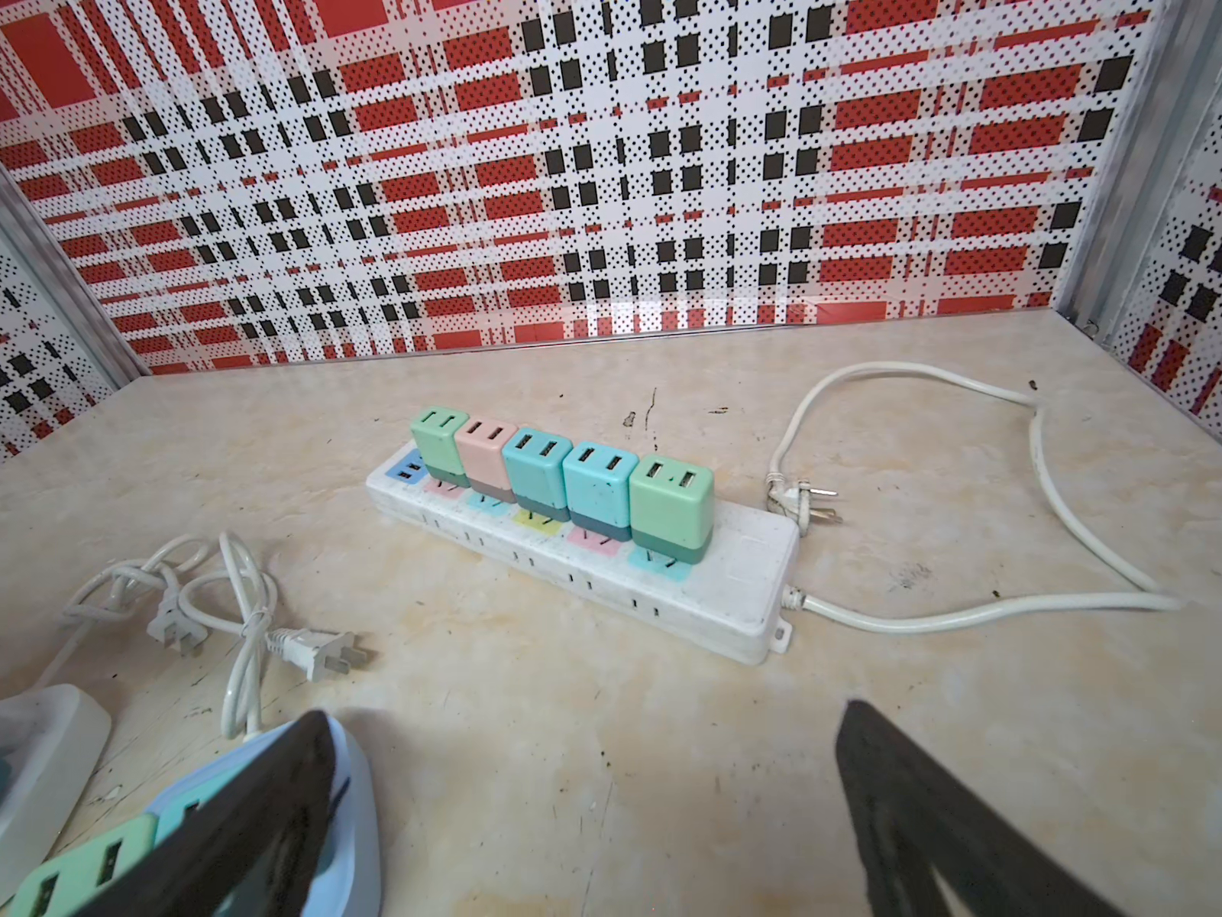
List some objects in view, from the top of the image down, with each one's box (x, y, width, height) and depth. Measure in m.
1. pink plug adapter: [454, 416, 65, 87]; 0.322 m
2. white power strip: [367, 442, 432, 222]; 0.257 m
3. light blue power strip: [147, 718, 234, 199]; 0.192 m

